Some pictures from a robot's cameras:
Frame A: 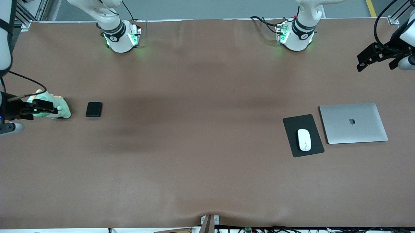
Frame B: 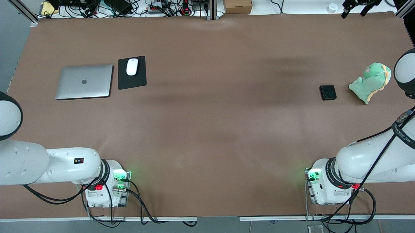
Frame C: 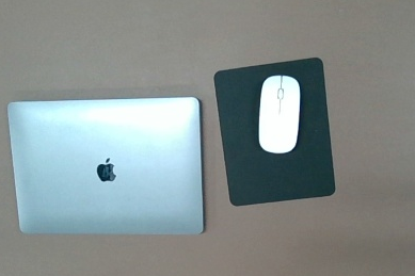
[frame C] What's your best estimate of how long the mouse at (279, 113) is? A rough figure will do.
I make the mouse at (279, 113) about 4 inches.
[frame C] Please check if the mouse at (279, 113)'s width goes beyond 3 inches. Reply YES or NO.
NO
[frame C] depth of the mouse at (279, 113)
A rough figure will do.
24 inches.
